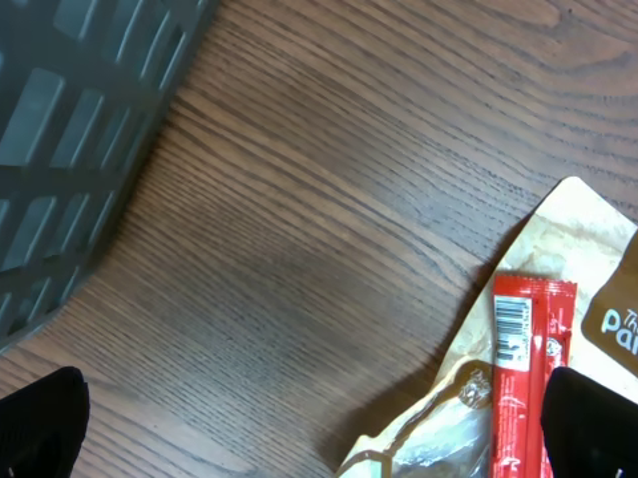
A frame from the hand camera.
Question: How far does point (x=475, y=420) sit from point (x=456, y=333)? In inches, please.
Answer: roughly 1.7 inches

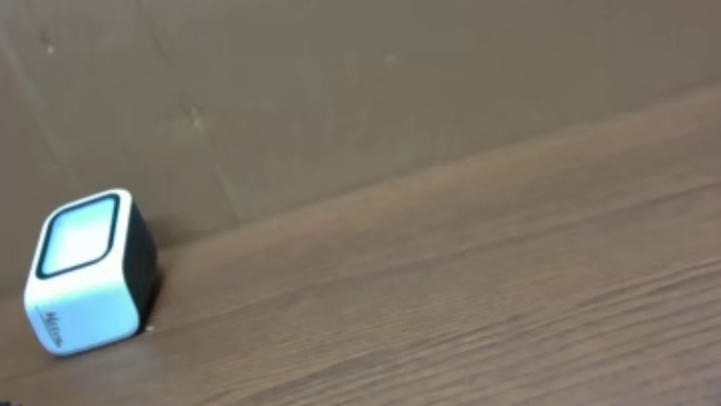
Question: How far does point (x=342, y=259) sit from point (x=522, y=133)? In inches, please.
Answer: roughly 8.7 inches

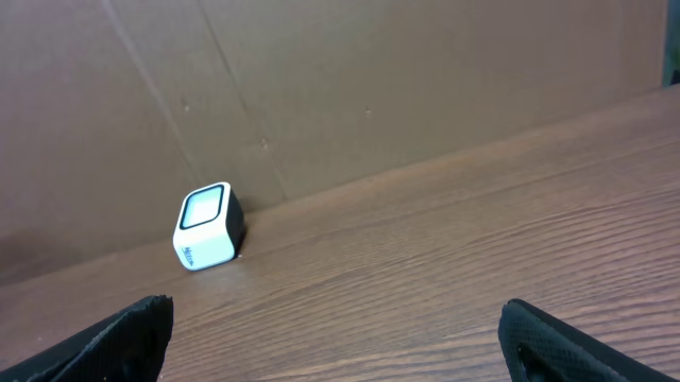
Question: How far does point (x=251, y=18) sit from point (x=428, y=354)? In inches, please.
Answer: roughly 20.2 inches

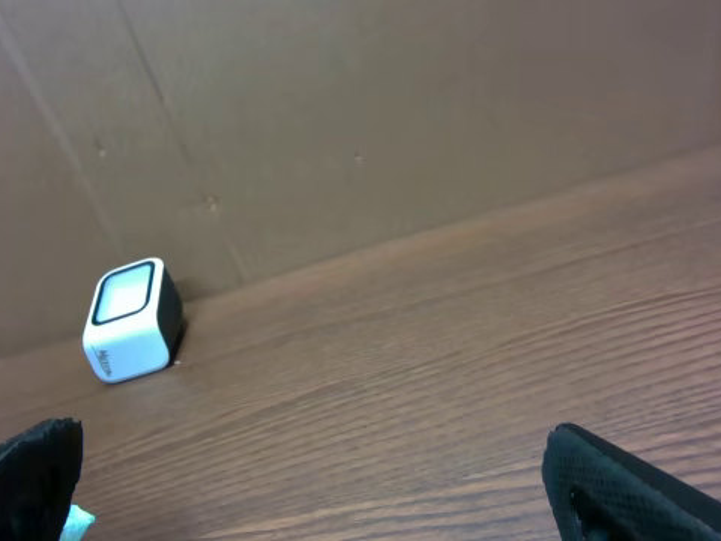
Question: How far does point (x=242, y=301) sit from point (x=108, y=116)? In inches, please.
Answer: roughly 10.6 inches

